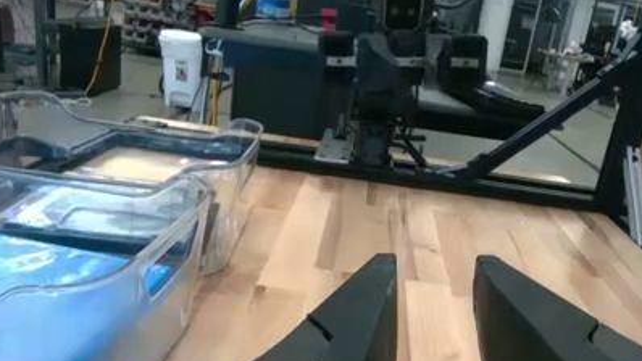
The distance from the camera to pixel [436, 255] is 0.459 metres.
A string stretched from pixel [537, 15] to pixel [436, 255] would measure 3.468 metres.
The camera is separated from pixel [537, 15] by 3.408 metres.
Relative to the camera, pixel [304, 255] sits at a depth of 0.440 metres.
